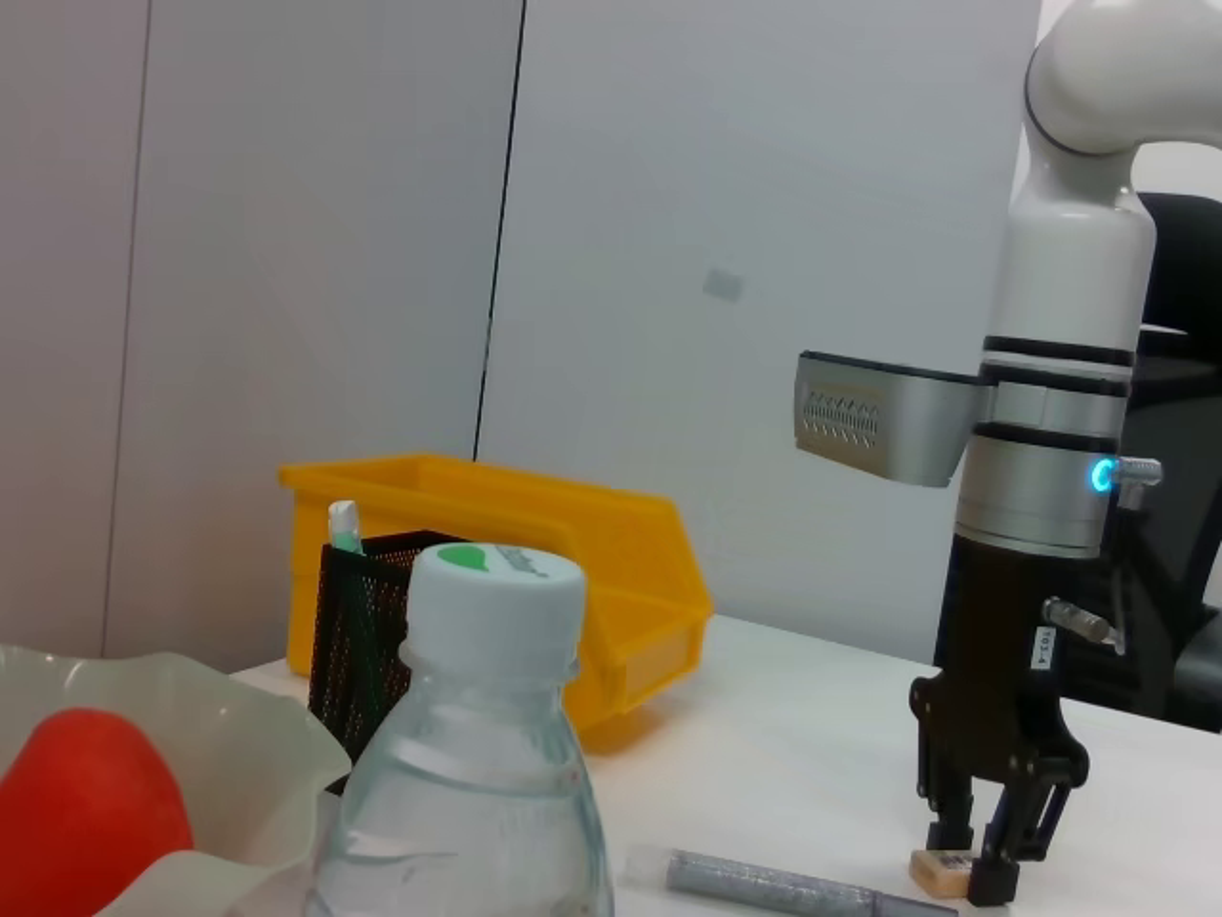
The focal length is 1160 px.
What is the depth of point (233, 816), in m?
0.442
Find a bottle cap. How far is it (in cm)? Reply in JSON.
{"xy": [497, 595], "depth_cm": 19.7}
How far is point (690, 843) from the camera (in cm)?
50.9
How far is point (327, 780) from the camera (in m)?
0.410
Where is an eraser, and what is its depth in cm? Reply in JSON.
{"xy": [944, 875], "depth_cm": 48.3}
